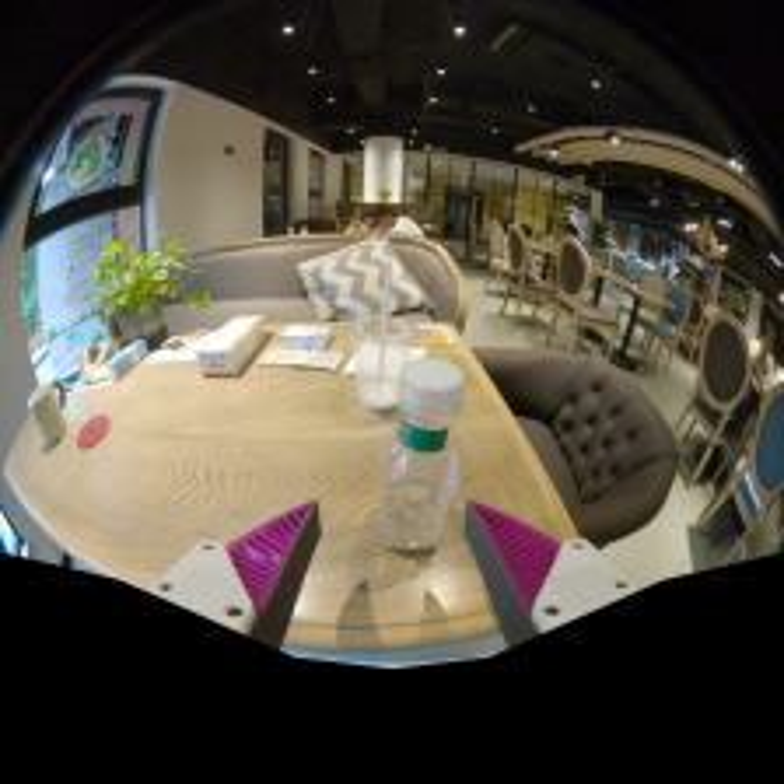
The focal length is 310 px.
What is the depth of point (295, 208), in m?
3.957
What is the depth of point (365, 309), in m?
1.224
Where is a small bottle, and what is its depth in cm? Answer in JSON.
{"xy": [421, 470], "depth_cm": 19.7}
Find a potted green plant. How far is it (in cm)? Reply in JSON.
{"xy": [155, 271], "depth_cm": 50.0}
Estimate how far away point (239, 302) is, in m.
1.423
